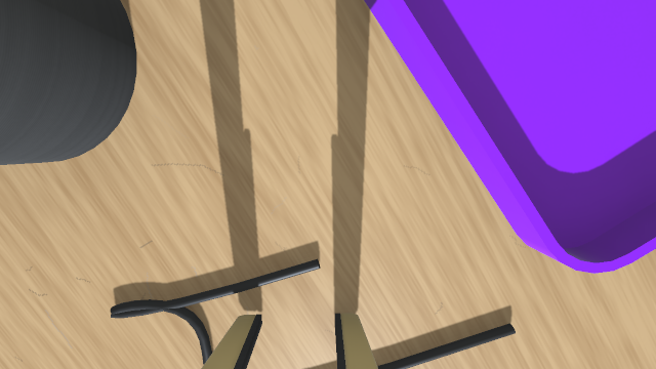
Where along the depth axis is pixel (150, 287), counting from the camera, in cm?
10.4 cm
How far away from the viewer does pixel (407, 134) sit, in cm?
9.5 cm
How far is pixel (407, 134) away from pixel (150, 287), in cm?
10.9 cm
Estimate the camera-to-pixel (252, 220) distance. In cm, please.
10.0 cm
